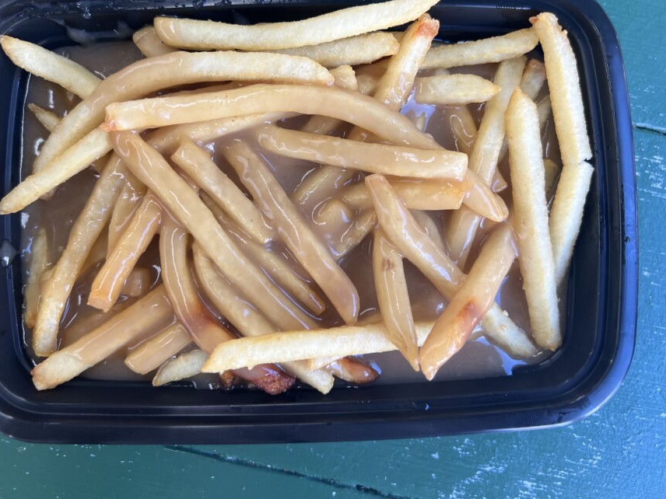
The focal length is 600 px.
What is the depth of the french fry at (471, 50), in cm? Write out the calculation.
Endpoints: (421, 64), (538, 41)
True span ≈ 4.1 cm
Span in pixels = √((538 - 421)² + (64 - 41)²) = 119 px
Distance = focal length · true span / span in pixels = 600 · 4.1 / 119 = 20.7 cm
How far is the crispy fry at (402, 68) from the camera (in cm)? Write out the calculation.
Endpoints: (428, 14), (386, 105)
True span ≈ 3.4 cm
Span in pixels = √((428 - 386)² + (105 - 14)²) = 100 px
Distance = focal length · true span / span in pixels = 600 · 3.4 / 100 = 20.4 cm
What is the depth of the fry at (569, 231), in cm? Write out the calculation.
Endpoints: (585, 161), (556, 285)
True span ≈ 4.3 cm
Span in pixels = √((585 - 556)² + (285 - 161)²) = 127 px
Distance = focal length · true span / span in pixels = 600 · 4.3 / 127 = 20.3 cm
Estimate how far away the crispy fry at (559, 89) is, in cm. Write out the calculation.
Endpoints: (545, 12), (580, 163)
True span ≈ 5.2 cm
Span in pixels = √((580 - 545)² + (163 - 12)²) = 155 px
Distance = focal length · true span / span in pixels = 600 · 5.2 / 155 = 20.1 cm
